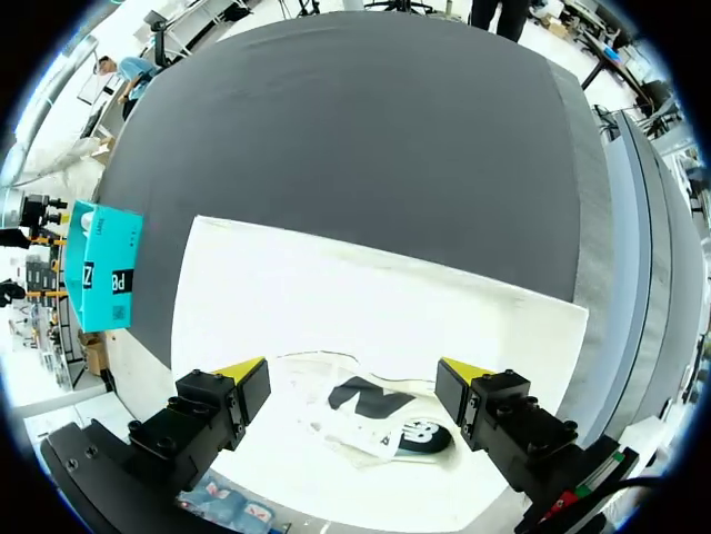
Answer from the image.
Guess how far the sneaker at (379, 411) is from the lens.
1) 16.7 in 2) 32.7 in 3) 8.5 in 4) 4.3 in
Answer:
3) 8.5 in
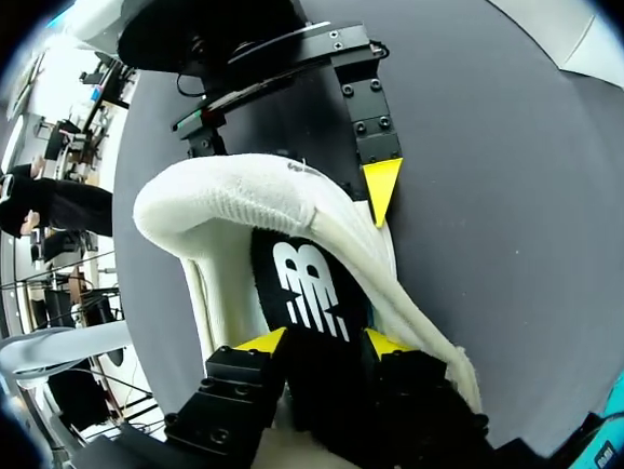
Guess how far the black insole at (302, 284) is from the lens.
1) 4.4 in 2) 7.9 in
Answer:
1) 4.4 in
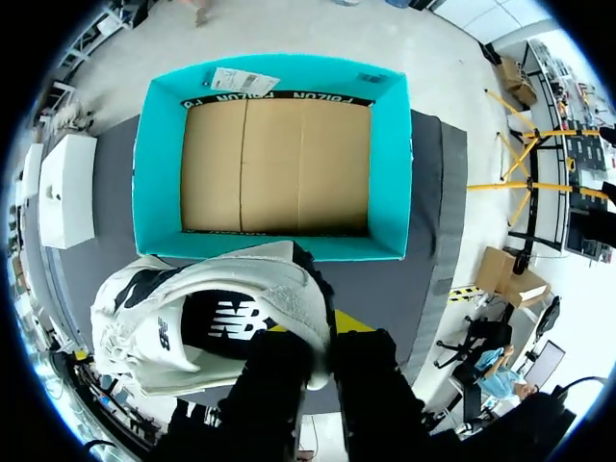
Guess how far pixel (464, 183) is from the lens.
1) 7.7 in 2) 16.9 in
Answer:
2) 16.9 in
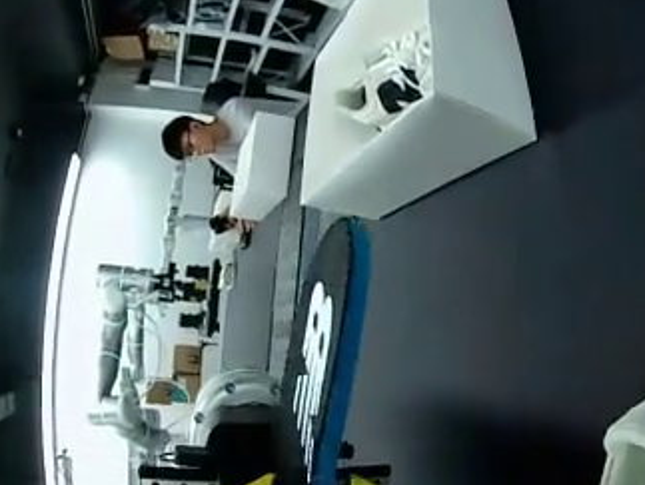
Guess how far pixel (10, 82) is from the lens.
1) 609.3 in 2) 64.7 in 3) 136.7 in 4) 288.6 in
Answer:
3) 136.7 in
